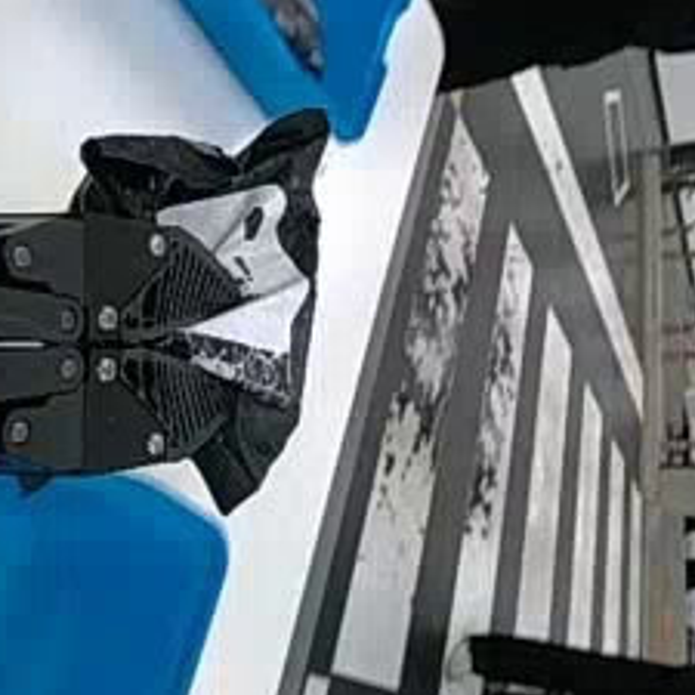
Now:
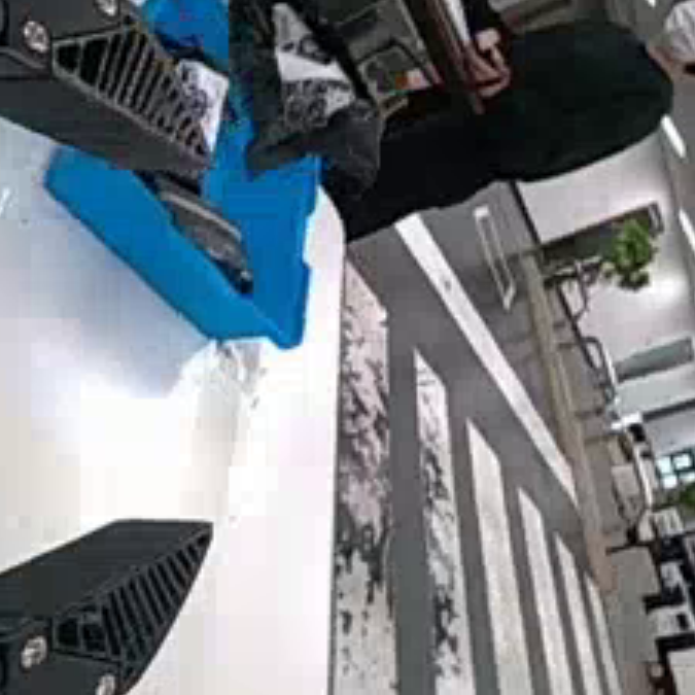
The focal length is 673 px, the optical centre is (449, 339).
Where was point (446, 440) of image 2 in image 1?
[522, 319]
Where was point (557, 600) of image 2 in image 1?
[598, 497]
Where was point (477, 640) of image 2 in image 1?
[510, 513]
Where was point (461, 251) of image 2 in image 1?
[582, 135]
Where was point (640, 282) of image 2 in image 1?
out of view
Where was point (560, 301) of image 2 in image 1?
[675, 208]
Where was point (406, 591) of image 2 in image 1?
[451, 451]
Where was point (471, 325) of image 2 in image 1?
[574, 214]
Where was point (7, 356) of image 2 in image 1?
[45, 69]
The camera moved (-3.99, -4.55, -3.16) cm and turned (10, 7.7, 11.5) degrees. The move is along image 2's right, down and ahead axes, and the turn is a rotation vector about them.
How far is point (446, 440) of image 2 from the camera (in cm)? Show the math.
In image 1: (522, 319)
Lens distortion: small
With the camera's turn undone = (522, 319) rotated by (-10, -7.7, -11.5) degrees = (438, 431)
Shift in y = 431 - 440 = -9 px, too small to triangulate
Depth ≈ 366.3 cm
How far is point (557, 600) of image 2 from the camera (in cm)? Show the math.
In image 1: (598, 497)
Lens distortion: small
With the camera's turn undone = (598, 497) rotated by (-10, -7.7, -11.5) degrees = (552, 596)
Shift in x = 552 - 557 = -5 px, too small to triangulate
Depth ≈ 477.8 cm
